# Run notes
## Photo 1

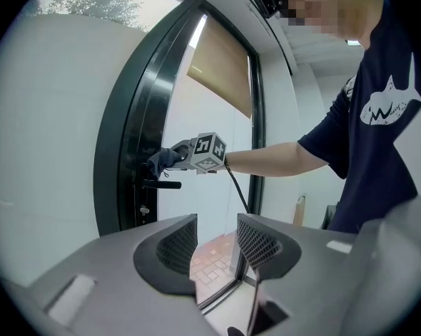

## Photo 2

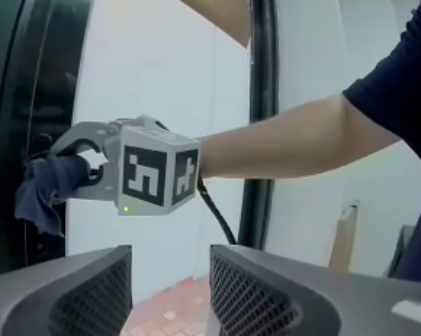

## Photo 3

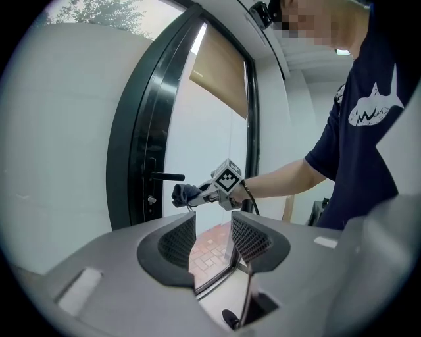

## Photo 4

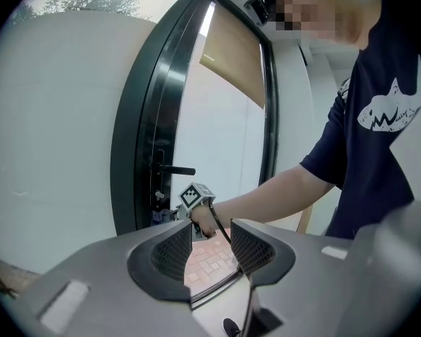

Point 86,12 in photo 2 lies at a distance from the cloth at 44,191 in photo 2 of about 33.2 centimeters.
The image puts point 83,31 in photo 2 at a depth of 30.6 centimeters.
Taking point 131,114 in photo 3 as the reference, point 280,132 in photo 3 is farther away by 53.5 centimeters.
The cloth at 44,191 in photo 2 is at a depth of 22.6 centimeters.
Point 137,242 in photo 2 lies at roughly 48.9 centimeters from the camera.
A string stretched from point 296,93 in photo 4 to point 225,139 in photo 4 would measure 80.7 centimeters.
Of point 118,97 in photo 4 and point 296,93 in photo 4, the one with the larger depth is point 296,93 in photo 4.
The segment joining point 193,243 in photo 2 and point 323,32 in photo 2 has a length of 96.6 centimeters.
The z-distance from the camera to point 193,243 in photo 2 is 66.2 centimeters.
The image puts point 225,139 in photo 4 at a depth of 51.9 centimeters.
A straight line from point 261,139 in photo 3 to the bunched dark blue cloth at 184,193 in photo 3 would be 85.3 centimeters long.
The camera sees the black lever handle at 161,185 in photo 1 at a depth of 30.0 centimeters.
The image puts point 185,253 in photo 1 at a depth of 8.8 centimeters.
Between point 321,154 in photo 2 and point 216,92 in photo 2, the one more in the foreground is point 321,154 in photo 2.
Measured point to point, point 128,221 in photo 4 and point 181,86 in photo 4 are 48.8 centimeters apart.
